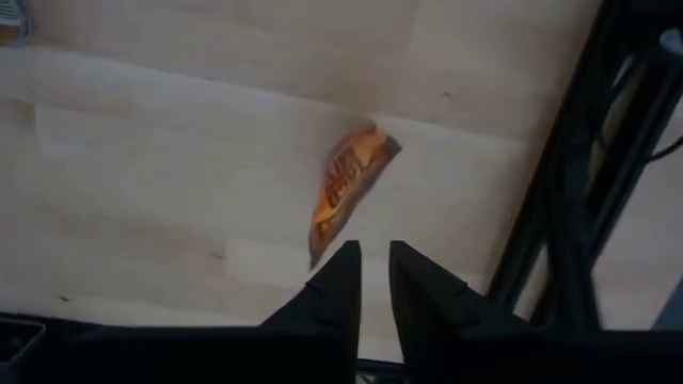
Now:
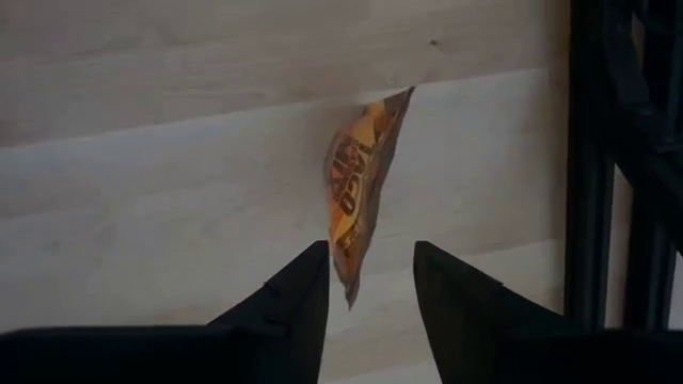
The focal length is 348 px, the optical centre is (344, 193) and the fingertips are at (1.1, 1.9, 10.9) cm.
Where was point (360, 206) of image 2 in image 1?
[341, 207]
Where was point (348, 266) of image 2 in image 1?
[319, 244]
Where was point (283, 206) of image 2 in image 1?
[283, 178]
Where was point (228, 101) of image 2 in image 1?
[269, 82]
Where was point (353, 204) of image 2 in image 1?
[337, 201]
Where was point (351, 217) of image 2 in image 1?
[332, 210]
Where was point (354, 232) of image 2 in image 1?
[331, 222]
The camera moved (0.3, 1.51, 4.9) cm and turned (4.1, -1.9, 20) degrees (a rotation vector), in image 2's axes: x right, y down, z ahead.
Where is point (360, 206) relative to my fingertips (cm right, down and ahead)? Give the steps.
In image 1: (341, 207)
Lens distortion: small
With the camera's turn undone = (341, 207) rotated by (-4.1, 1.9, -20) degrees = (362, 230)
Parallax in y = 230 - 206 = 24 px
Pixels from centre = 230 - 193 = 37 px
Depth = (focal length * move down - pixels from centre * move ahead) / parallax = (348 * 1.51 - 37 * 4.9) / 24 = (525.48 - 181.3) / 24 = 344.18 / 24 = 14.3 cm
Right of the camera = (x - centre x) * depth / focal length = (360 - 344) * 14.3 / 348 = 0.7 cm
Down from the camera = (y - centre y) * depth / focal length = (206 - 193) * 14.3 / 348 = 0.5 cm
From the fingertips = (right, down, depth) - fingertips = (0.7, 0.5, 14.3) - (1.1, 1.9, 10.9) = (-0.4, -1.4, 3.4) cm
Between the fingers? no
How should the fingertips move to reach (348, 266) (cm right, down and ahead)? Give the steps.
In image 1: (319, 244)
Lens distortion: small
With the camera's turn undone = (319, 244) rotated by (-4.1, 1.9, -20) degrees = (354, 273)
Parallax in y = 273 - 266 = 7 px, too small to triangulate
Depth by eye: about 13.6 cm
Right of the camera = (x - centre x) * depth / focal length = (348 - 344) * 13.6 / 348 = 0.2 cm
Down from the camera = (y - centre y) * depth / focal length = (266 - 193) * 13.6 / 348 = 2.9 cm
From the fingertips = (right, down, depth) - fingertips = (0.2, 2.9, 13.6) - (1.1, 1.9, 10.9) = (-0.9, 1.0, 2.7) cm
Between the fingers? no
